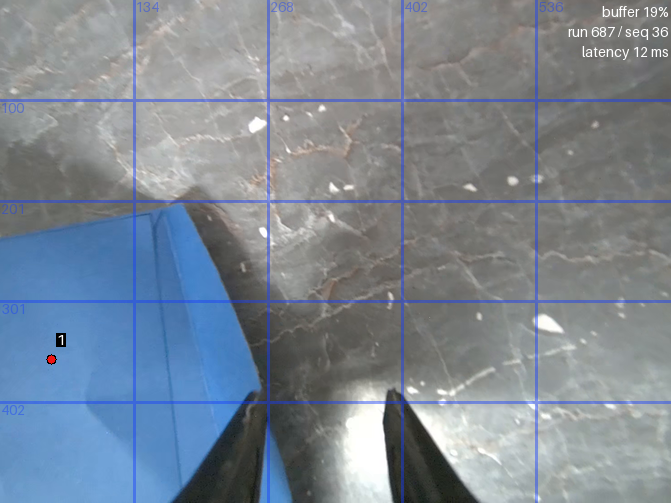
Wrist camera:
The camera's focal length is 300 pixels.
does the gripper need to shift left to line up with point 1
Yes.
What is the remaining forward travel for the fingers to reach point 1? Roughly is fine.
7 mm.
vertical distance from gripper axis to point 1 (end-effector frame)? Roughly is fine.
Up by 10 mm.
